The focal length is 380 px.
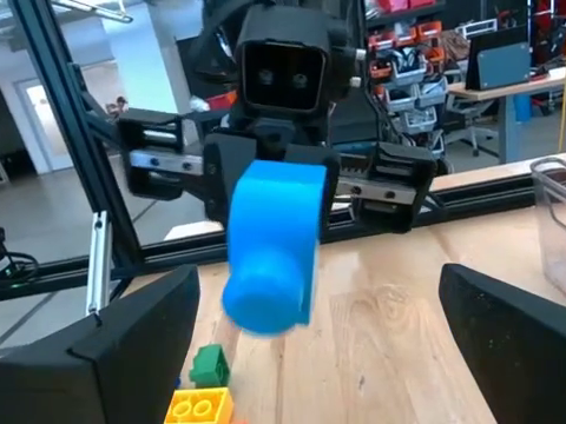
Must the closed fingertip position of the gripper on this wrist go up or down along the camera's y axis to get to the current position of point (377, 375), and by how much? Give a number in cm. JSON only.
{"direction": "down", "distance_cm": 10.8}

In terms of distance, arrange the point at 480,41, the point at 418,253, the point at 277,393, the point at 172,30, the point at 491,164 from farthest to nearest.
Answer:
the point at 172,30
the point at 491,164
the point at 480,41
the point at 418,253
the point at 277,393

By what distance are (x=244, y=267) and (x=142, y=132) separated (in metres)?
0.137

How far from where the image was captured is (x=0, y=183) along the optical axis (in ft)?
16.986

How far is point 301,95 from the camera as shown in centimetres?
21.1

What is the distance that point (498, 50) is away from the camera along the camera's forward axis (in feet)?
6.050

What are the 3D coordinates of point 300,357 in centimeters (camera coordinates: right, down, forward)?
(1.5, 12.7, 33.3)

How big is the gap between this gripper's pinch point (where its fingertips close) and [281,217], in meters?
0.033

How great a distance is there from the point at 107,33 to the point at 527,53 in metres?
4.588

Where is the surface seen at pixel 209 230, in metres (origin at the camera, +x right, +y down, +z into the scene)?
(-0.122, 0.030, 0.632)

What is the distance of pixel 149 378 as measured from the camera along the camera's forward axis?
76 millimetres

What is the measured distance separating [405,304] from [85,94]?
0.448 meters

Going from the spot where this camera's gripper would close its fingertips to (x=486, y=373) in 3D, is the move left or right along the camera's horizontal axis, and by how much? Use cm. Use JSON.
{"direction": "right", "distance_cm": 3.6}

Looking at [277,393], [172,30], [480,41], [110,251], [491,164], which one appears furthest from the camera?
[172,30]

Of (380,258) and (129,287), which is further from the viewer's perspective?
(129,287)

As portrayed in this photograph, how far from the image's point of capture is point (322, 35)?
19.4 cm

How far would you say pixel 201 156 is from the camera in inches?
8.87

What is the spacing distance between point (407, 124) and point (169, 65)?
3.717 metres

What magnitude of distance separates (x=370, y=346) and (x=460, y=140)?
12.553 ft

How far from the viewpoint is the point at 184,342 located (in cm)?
9.3

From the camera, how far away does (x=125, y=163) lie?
0.232 meters

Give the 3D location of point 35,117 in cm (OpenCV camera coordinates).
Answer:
(-307.8, -118.1, 472.3)

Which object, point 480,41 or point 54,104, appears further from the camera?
point 480,41

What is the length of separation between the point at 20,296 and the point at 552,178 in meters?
0.712

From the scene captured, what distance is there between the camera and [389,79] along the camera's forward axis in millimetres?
1991

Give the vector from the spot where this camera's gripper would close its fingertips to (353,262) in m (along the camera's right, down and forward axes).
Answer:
(0.076, 0.042, 0.361)
